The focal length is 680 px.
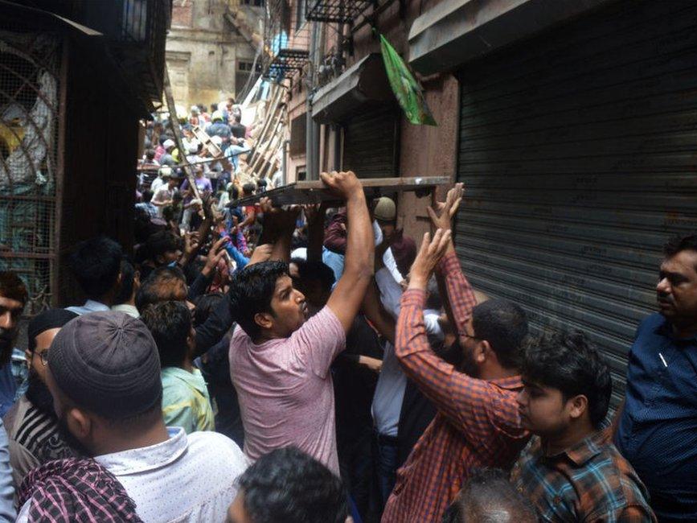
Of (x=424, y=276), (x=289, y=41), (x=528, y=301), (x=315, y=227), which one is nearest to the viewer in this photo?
(x=424, y=276)

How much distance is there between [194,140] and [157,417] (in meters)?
23.0

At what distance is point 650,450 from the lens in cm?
263

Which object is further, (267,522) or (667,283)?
(667,283)

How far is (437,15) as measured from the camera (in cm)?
627

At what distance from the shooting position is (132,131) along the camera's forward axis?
12745 millimetres

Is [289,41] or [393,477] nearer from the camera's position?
[393,477]

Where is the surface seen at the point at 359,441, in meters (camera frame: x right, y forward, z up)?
(0.06, 3.84, -1.01)

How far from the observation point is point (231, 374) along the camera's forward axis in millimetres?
2794

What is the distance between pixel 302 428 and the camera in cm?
258

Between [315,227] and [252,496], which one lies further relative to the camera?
[315,227]

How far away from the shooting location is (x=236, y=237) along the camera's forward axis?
841 centimetres

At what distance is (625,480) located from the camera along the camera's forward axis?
6.59 ft

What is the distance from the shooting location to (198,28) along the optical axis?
102 ft

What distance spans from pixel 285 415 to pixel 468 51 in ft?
14.1

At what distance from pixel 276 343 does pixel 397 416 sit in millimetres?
1132

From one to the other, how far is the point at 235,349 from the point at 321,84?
36.6ft

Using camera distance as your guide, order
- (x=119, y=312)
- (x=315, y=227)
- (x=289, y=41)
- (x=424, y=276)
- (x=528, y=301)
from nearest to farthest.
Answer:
1. (x=119, y=312)
2. (x=424, y=276)
3. (x=315, y=227)
4. (x=528, y=301)
5. (x=289, y=41)

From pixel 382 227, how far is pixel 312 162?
9.61 metres

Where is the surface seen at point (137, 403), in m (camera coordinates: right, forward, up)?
(-0.55, 1.78, -0.37)

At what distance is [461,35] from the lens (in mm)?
5740

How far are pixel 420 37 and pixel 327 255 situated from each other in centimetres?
242

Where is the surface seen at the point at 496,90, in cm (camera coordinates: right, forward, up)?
(134, 617, 154)
